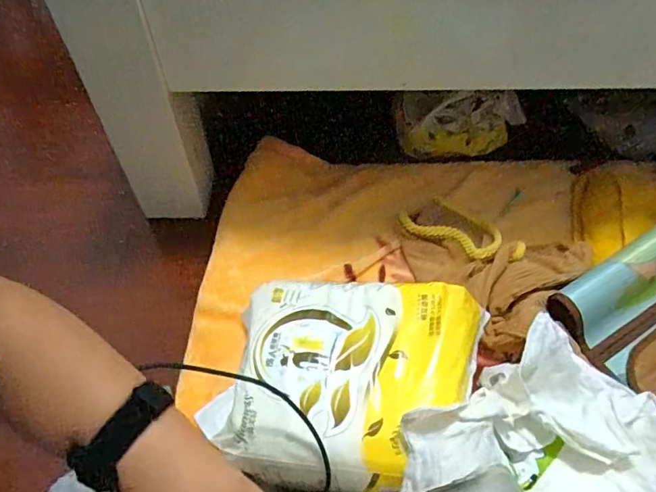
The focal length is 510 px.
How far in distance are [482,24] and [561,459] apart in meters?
0.529

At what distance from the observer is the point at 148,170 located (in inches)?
36.44

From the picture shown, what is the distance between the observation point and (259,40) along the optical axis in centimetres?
70.6

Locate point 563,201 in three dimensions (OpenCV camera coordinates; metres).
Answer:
(0.418, -0.079, 0.912)

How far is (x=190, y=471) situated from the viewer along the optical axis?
31.4 cm

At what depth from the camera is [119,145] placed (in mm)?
895

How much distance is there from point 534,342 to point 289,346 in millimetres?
295

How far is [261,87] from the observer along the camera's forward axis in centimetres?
75.5

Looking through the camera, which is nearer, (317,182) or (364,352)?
(364,352)

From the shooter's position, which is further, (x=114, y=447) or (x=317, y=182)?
(x=317, y=182)

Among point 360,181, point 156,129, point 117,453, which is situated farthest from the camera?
point 360,181

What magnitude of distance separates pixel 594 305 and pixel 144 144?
2.477 ft

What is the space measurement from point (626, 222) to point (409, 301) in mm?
433

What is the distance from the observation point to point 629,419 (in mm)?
591

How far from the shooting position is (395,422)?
1.721 feet

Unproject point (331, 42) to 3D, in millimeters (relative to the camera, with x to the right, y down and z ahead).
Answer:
(4, -274, 690)

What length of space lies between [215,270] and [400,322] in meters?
0.362

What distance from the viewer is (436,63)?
0.692m

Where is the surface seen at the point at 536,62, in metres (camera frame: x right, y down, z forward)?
(0.288, -0.254, 0.709)

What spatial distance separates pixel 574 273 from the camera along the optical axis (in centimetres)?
74.3

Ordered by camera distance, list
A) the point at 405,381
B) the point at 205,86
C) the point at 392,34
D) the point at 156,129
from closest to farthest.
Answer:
the point at 405,381 → the point at 392,34 → the point at 205,86 → the point at 156,129

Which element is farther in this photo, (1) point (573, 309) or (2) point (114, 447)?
(1) point (573, 309)

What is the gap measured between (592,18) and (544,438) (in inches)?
20.43
